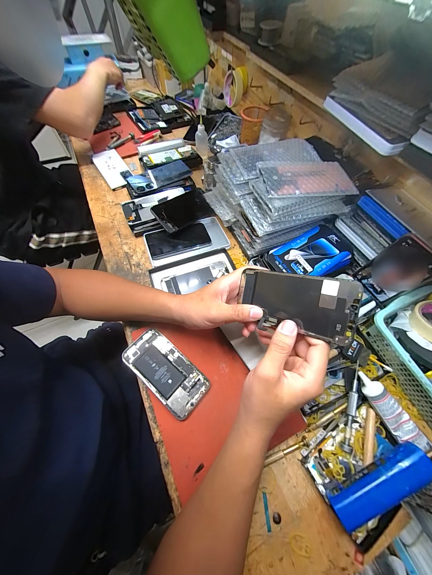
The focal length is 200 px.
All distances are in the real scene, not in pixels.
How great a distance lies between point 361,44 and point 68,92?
0.622 metres

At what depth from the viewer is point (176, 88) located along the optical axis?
0.773m

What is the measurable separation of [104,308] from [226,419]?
262mm

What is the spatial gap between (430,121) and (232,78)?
636 mm

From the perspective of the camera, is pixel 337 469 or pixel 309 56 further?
pixel 309 56

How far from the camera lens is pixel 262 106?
60.7 centimetres

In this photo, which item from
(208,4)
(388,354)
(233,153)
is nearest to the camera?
(388,354)

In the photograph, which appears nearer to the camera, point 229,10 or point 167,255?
point 167,255

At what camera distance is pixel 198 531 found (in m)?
0.204

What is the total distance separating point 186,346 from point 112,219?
0.360 metres

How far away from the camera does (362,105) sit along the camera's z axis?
0.328 m

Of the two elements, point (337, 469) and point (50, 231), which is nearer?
point (337, 469)

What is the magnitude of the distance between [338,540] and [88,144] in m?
1.003

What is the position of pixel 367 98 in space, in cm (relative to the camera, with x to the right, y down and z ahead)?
(24.1, -30.1, 31.8)

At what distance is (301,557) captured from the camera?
24.5 cm

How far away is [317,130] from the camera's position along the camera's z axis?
49.2 centimetres

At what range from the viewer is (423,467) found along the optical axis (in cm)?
23.8

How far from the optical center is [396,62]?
306mm

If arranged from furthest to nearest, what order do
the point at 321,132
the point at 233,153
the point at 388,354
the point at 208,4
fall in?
the point at 208,4
the point at 321,132
the point at 233,153
the point at 388,354

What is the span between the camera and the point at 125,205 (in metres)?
0.472

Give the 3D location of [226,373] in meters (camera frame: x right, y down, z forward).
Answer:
(0.018, 0.146, 0.339)

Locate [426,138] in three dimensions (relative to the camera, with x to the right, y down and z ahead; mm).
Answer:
(281, -199, 268)

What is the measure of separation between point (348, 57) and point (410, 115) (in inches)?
9.25
